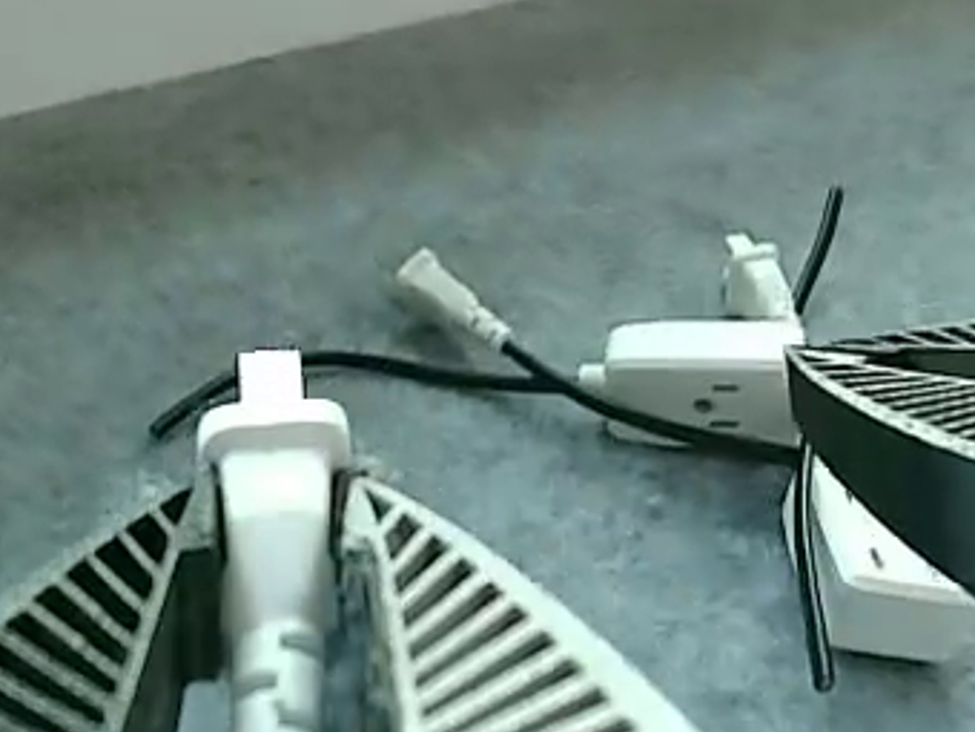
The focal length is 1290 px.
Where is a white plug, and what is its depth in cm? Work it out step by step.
Pixel: (712, 377)
Edges: (687, 423), (693, 323)
Size in pixels = sqrt((693 - 687)^2 + (423 - 323)^2) = 100 px
Actual size: about 2.6 cm
Distance from the camera = focal length * actual size / size in pixels = 1290 * 2.6 / 100 = 33.5 cm
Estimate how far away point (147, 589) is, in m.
0.113
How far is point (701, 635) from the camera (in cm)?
29.3
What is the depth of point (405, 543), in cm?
11.7
